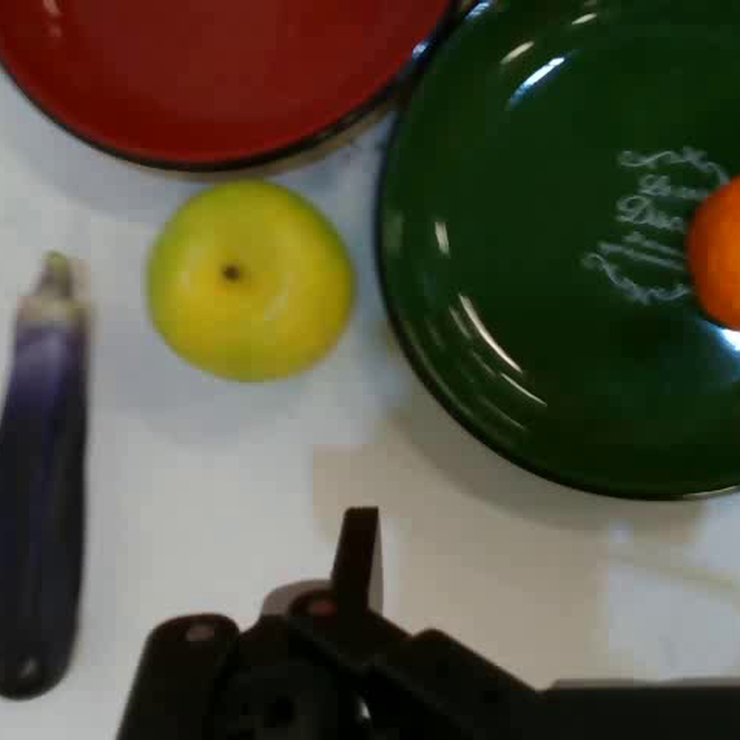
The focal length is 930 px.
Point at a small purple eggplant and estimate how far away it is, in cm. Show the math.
Location: (31, 495)
Edges: (16, 699), (52, 253)
Span in pixels = sqrt((52 - 16)**2 + (699 - 253)**2) = 447 px
Real span ~ 20.9 cm
Depth = focal length * real span / span in pixels = 930 * 20.9 / 447 = 43.5 cm
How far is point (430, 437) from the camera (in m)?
0.415
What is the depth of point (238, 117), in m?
0.421
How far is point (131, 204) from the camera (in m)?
0.442
